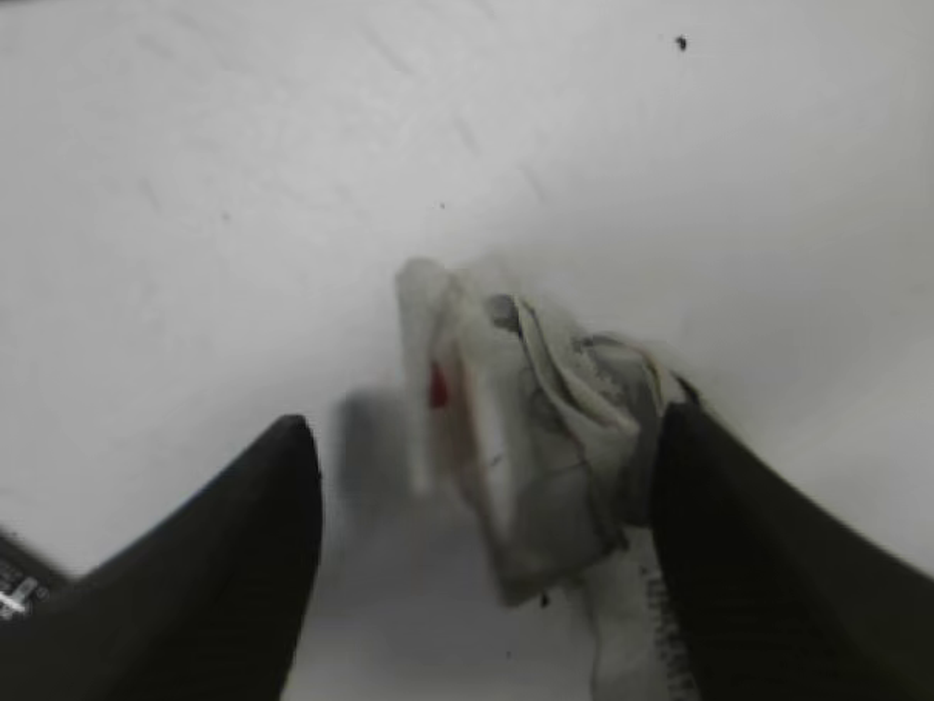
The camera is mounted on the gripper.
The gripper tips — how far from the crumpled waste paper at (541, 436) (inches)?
My estimate: 0.4 in.

